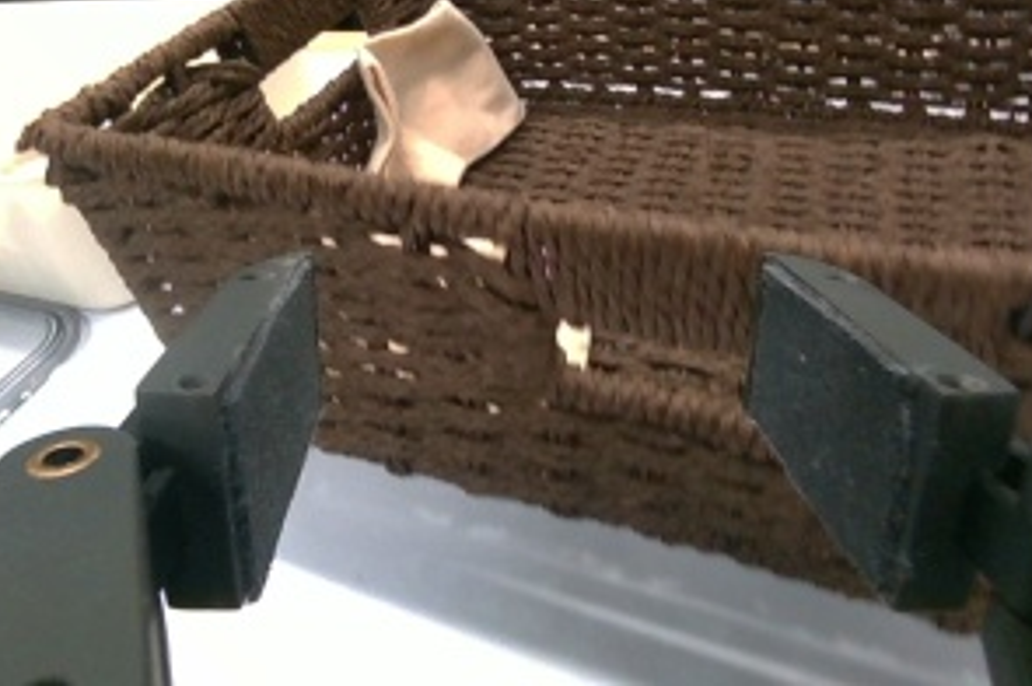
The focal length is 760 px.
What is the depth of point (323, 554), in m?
0.227
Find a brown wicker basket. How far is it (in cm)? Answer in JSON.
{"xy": [858, 61], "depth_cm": 34.9}
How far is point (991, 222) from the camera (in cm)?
28.8
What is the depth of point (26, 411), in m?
0.296
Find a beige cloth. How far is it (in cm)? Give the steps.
Pixel: (446, 103)
Opposite edges: (382, 32), (464, 166)
Size in the image = sqrt((464 - 382)^2 + (166 - 32)^2) = 157 px
Physical size: about 7.3 cm
Depth = focal length * physical size / size in the image = 760 * 7.3 / 157 = 35.3 cm
